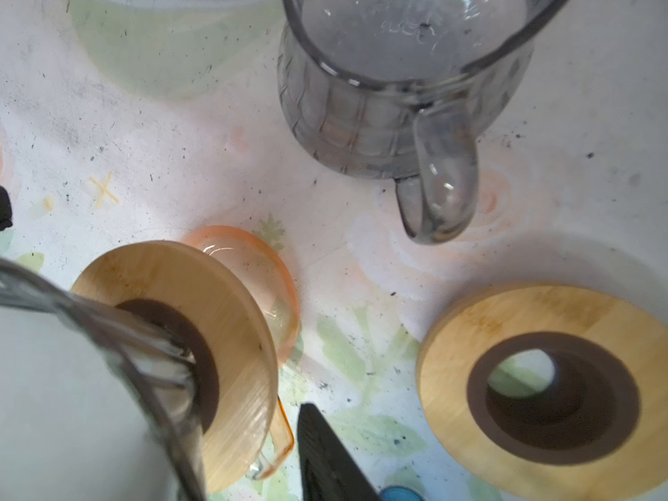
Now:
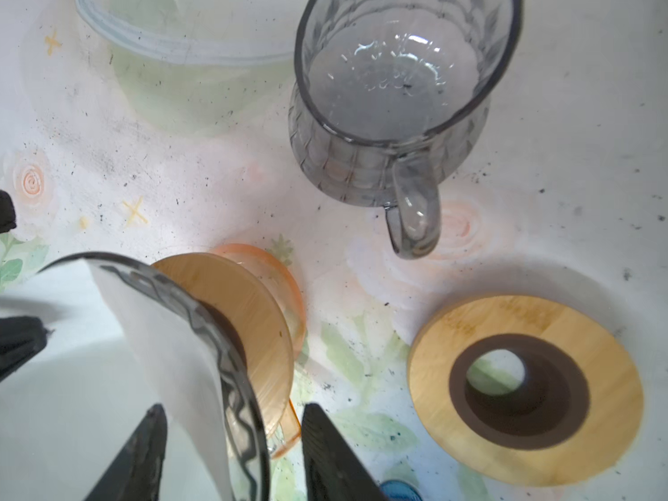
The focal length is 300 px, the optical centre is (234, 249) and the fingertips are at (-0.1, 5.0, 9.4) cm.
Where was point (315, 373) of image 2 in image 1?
[310, 371]
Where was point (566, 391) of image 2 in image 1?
[611, 400]
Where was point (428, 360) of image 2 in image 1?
[443, 362]
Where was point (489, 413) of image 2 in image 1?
[512, 421]
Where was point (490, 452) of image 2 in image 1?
[512, 466]
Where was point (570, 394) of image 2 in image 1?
[616, 404]
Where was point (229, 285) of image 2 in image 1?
[197, 284]
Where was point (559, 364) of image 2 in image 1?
[605, 368]
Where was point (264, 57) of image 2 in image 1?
out of view
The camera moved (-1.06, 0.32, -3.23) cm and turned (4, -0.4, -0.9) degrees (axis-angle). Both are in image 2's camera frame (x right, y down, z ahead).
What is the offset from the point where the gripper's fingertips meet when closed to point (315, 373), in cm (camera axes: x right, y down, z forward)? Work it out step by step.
Same point in image 1: (310, 371)
Lens distortion: small
Corrected for the turn = (310, 371) rotated by (-4, 0.4, 0.9) degrees = (313, 398)
Shift in y = 398 − 373 = 25 px
Pixels from centre = 398 − 249 = 149 px
Depth = (focal length × move down − pixels from centre × move ahead) / shift = (300 × 0.32 − 149 × (-3.23)) / 25 = (96 − (-481.27)) / 25 = 577.27 / 25 = 23.1 cm
Right of the camera ≈ 6.2 cm
Down from the camera ≈ 8.9 cm
Offset = (right, down, depth) − fingertips = (6.2, 8.9, 23.1) − (-0.1, 5.0, 9.4) = (6.3, 3.9, 13.7) cm
Would the fingertips close on that exact spot? no
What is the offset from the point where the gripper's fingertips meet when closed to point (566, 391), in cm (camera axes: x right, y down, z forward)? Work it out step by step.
Same point in image 1: (611, 400)
Lens distortion: small
Corrected for the turn = (611, 400) rotated by (-4, 0.4, 0.9) degrees = (629, 435)
Shift in x = 629 − 566 = 63 px
Pixels from centre = 629 − 234 = 395 px
Depth = (focal length × move right − pixels from centre × move ahead) / shift = (300 × (-1.06) − 395 × (-3.23)) / 63 = (-318 − (-1275.85)) / 63 = 957.85 / 63 = 15.2 cm
Right of the camera ≈ 16.9 cm
Down from the camera ≈ 6.7 cm
Offset = (right, down, depth) − fingertips = (16.9, 6.7, 15.2) − (-0.1, 5.0, 9.4) = (17.0, 1.7, 5.8) cm
Would the fingertips close on that exact spot? no
